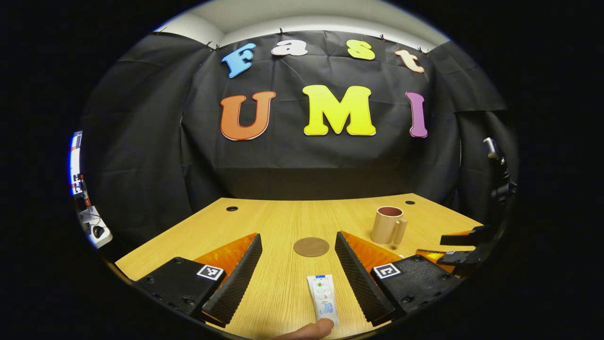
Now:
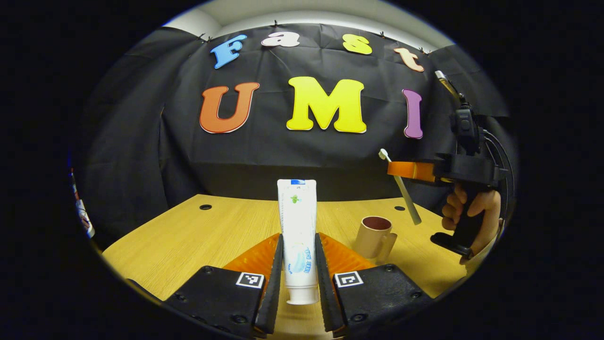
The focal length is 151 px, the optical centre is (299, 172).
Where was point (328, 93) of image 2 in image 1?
[339, 100]
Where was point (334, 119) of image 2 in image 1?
[346, 123]
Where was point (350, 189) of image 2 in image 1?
[366, 184]
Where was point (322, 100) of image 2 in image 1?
[334, 107]
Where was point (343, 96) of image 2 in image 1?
[353, 102]
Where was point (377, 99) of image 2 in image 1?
[383, 103]
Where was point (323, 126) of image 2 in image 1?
[337, 131]
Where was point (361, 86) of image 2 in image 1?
[368, 91]
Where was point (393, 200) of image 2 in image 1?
[404, 196]
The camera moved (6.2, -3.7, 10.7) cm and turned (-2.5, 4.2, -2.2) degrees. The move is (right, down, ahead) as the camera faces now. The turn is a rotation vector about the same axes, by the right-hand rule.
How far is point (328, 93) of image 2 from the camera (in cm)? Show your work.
Match in image 1: (339, 100)
Lens distortion: too large to triangulate
Estimated depth ~ 57.4 cm
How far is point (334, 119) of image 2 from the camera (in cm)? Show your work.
Match in image 1: (346, 123)
Lens distortion: too large to triangulate
Estimated depth ~ 59.4 cm
